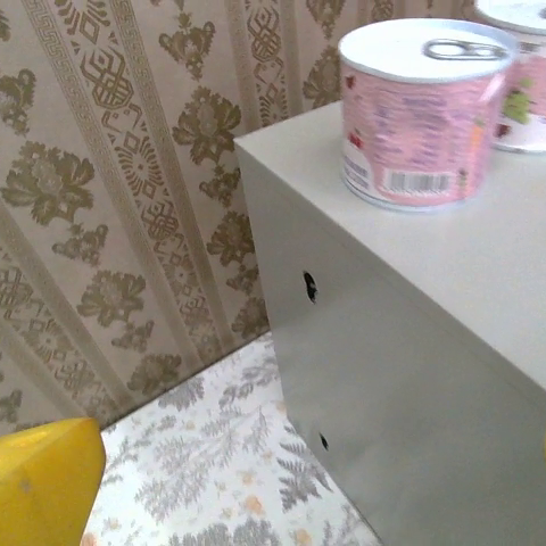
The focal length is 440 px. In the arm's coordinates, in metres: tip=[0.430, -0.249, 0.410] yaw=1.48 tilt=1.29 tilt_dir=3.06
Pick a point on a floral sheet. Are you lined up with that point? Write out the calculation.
Floral sheet: at (211, 466)
Going straight down, the gripper lands at: (330, 506)
Gap right in the image ~ -0.138 m
Gap up in the image ~ 0.170 m
Image right, in the arm's axes = (cos(yaw), sin(yaw)) = (cos(1.48), sin(1.48)) = (0.091, 0.996)
Image up, in the arm's axes = (-sin(yaw), cos(yaw)) = (-0.996, 0.091)
Move = gap right * image right + gap up * image up = -0.138 * (0.091, 0.996) + 0.170 * (-0.996, 0.091) = (-0.182, -0.122) m
Goal = tip + move = (0.430, -0.249) + (-0.182, -0.122) = (0.248, -0.371) m
Length of the move = sqrt((-0.182)**2 + (-0.122)**2) = 0.219 m
Lined up (within 0.02 m)? 0.219 >= 0.02, so no
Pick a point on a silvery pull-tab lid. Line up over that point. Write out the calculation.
Silvery pull-tab lid: at (443, 50)
Going straight down, the gripper lands at: (330, 506)
Gap right in the image ~ 0.056 m
Gap up in the image ~ 0.156 m
Image right, in the arm's axes = (cos(yaw), sin(yaw)) = (cos(1.48), sin(1.48)) = (0.091, 0.996)
Image up, in the arm's axes = (-sin(yaw), cos(yaw)) = (-0.996, 0.091)
Move = gap right * image right + gap up * image up = 0.056 * (0.091, 0.996) + 0.156 * (-0.996, 0.091) = (-0.150, 0.070) m
Goal = tip + move = (0.430, -0.249) + (-0.150, 0.070) = (0.280, -0.179) m
Length of the move = sqrt((-0.150)**2 + 0.070**2) = 0.166 m
Lined up before moving (within 0.02 m)? 0.166 >= 0.02, so no
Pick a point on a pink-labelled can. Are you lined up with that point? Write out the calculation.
Pink-labelled can: at (422, 80)
Going straight down, the gripper lands at: (330, 506)
Gap right in the image ~ 0.043 m
Gap up in the image ~ 0.127 m
Image right, in the arm's axes = (cos(yaw), sin(yaw)) = (cos(1.48), sin(1.48)) = (0.091, 0.996)
Image up, in the arm's axes = (-sin(yaw), cos(yaw)) = (-0.996, 0.091)
Move = gap right * image right + gap up * image up = 0.043 * (0.091, 0.996) + 0.127 * (-0.996, 0.091) = (-0.123, 0.054) m
Goal = tip + move = (0.430, -0.249) + (-0.123, 0.054) = (0.307, -0.195) m
Length of the move = sqrt((-0.123)**2 + 0.054**2) = 0.134 m
Lined up (within 0.02 m)? 0.134 >= 0.02, so no
